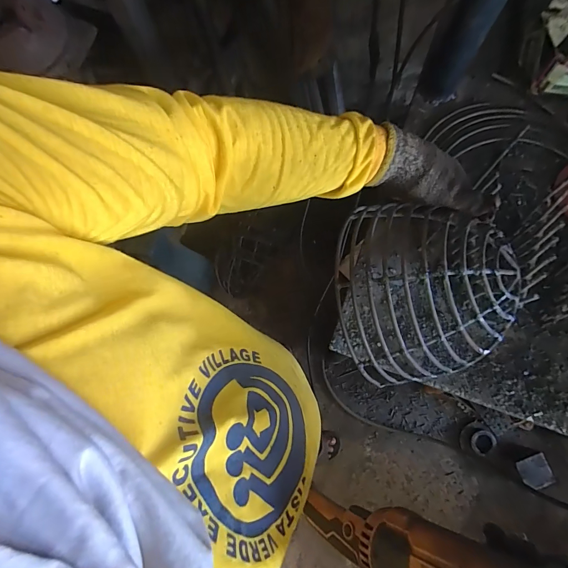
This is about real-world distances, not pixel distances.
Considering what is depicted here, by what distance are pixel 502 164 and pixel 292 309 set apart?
0.953 metres

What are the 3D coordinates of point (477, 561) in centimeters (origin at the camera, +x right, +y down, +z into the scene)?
(14.5, 20.7, 24.2)

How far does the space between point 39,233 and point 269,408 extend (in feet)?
0.725

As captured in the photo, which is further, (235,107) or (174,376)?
(235,107)

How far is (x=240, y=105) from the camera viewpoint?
1.047 feet

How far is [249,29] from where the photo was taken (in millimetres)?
1007

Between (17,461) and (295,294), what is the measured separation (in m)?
1.252

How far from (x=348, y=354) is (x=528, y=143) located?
1.366ft

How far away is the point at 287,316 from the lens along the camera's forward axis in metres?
1.375

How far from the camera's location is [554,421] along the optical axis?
16.27 inches

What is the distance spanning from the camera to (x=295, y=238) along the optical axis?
4.385ft

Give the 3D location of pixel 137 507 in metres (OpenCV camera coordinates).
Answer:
(-0.067, 0.103, 0.158)

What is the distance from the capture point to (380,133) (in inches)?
14.57

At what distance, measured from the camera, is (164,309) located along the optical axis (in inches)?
10.76

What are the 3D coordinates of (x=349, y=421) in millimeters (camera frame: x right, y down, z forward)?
(243, 509, 1249)

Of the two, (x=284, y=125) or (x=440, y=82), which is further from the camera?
(x=440, y=82)

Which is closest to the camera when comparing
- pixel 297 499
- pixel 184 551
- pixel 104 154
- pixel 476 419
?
pixel 184 551

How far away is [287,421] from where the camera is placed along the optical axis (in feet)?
1.078

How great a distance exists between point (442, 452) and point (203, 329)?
3.953ft

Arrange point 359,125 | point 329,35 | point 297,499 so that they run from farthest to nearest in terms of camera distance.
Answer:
1. point 329,35
2. point 359,125
3. point 297,499

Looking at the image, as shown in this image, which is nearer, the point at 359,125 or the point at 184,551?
the point at 184,551

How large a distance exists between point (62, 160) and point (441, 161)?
0.349 meters

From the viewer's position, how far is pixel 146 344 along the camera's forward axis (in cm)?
22.4
